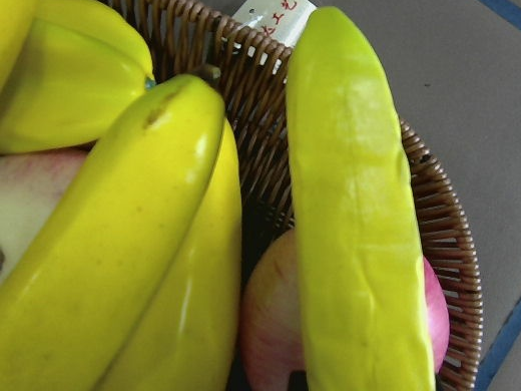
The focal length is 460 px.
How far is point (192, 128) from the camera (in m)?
0.134
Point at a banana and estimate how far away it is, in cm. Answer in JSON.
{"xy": [76, 295], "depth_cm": 11.5}
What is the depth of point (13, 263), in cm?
14.5
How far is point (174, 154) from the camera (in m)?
0.129
